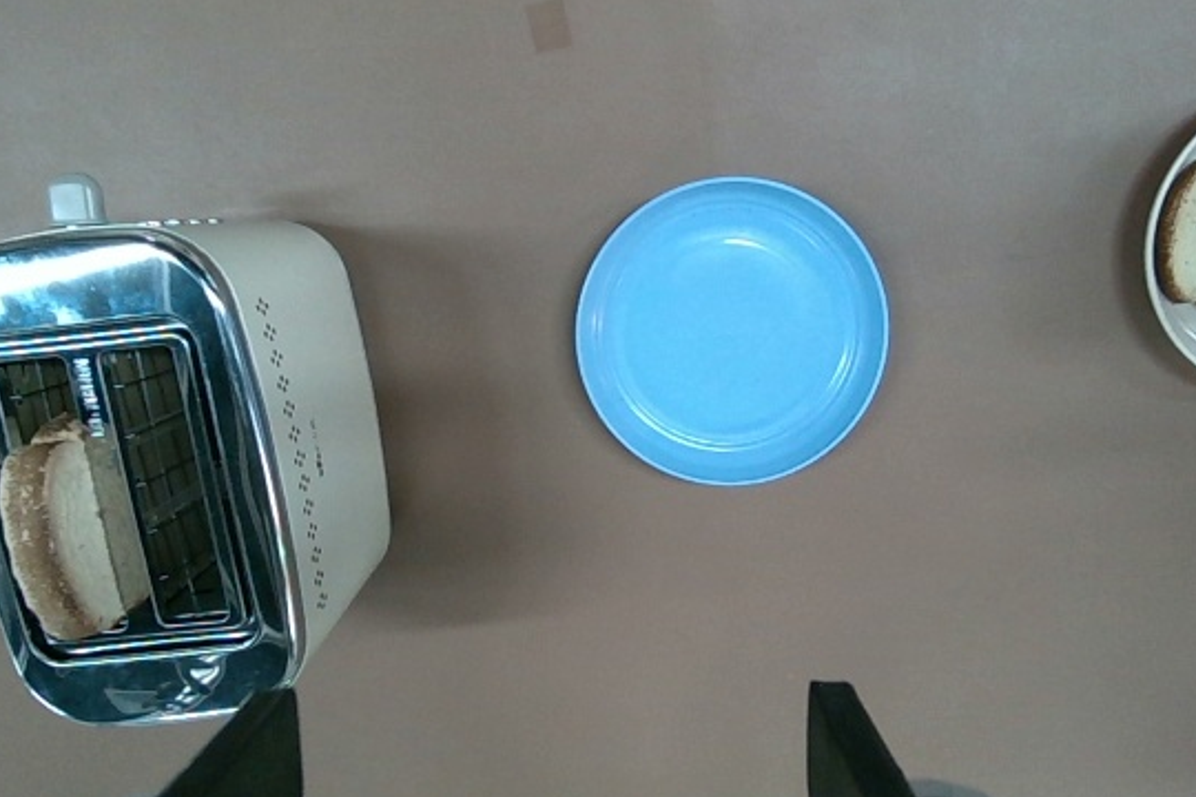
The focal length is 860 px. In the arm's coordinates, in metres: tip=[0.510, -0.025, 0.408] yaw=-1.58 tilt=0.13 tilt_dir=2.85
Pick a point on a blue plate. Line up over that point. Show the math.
Blue plate: pixel (731, 311)
Where the gripper would land: (620, 340)
Gap right in the image ≈ 0.072 m
Gap up in the image ≈ 0.019 m
Image right, in the arm's axes = (cos(yaw), sin(yaw)) = (cos(-1.58), sin(-1.58)) = (-0.009, -1.000)
Image up, in the arm's axes = (-sin(yaw), cos(yaw)) = (1.000, -0.009)
Move = gap right × image right + gap up × image up = 0.072 × (-0.009, -1.000) + 0.019 × (1.000, -0.009) = (0.018, -0.072) m
Goal = tip + move = (0.510, -0.025) + (0.018, -0.072) = (0.528, -0.097) m
Distance to move = √(0.018² + (-0.072)²) = 0.074 m
Lined up before moving (within 0.02 m)? 0.074 ≥ 0.02, so no
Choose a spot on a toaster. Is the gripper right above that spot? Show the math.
Toaster: pixel (200, 346)
Where the gripper would land: (620, 340)
Gap right in the image ≈ -0.189 m
Gap up in the image ≈ 0.029 m
Image right, in the arm's axes = (cos(yaw), sin(yaw)) = (cos(-1.58), sin(-1.58)) = (-0.009, -1.000)
Image up, in the arm's axes = (-sin(yaw), cos(yaw)) = (1.000, -0.009)
Move = gap right × image right + gap up × image up = -0.189 × (-0.009, -1.000) + 0.029 × (1.000, -0.009) = (0.031, 0.189) m
Goal = tip + move = (0.510, -0.025) + (0.031, 0.189) = (0.541, 0.164) m
Distance to move = √(0.031² + 0.189²) = 0.192 m
Lined up (within 0.02 m)? 0.192 ≥ 0.02, so no
